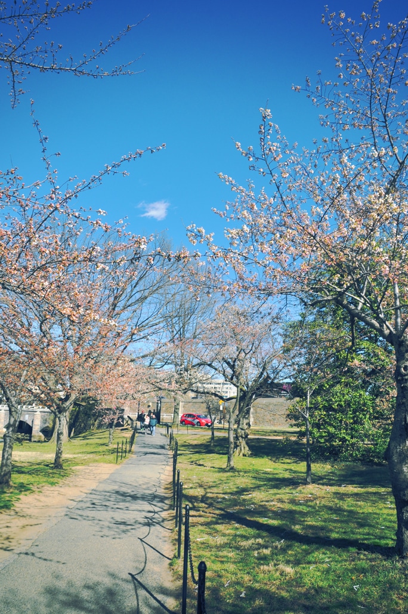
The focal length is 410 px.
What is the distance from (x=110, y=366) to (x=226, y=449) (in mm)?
15344

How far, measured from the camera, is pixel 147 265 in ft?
22.0

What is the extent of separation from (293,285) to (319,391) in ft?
46.8

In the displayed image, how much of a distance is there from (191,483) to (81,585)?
945 centimetres

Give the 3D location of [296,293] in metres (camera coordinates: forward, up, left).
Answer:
(8.44, 0.27, -1.88)

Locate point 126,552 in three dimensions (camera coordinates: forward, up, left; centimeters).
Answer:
(739, -438, 138)

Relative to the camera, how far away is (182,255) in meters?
6.43

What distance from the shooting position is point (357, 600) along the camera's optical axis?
5242 mm

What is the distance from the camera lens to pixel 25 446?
27328 mm

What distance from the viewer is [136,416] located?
49.8m

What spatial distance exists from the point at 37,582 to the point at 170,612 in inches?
83.1

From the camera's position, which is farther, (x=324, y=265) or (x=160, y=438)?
(x=160, y=438)

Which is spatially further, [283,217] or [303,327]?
[303,327]

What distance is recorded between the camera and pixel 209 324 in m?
24.9

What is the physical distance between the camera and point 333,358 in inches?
422

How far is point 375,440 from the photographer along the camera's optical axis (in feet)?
63.0

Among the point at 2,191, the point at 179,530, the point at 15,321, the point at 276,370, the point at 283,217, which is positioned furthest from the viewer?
the point at 276,370

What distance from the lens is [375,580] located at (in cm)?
571

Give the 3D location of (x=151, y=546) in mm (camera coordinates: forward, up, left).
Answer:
(7863, -4542, 991)

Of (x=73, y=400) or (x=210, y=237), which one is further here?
(x=73, y=400)

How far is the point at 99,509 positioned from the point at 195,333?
17.3 m

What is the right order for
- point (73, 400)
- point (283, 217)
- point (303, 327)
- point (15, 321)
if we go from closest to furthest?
point (283, 217), point (303, 327), point (15, 321), point (73, 400)

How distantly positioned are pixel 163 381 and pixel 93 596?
22.6 m
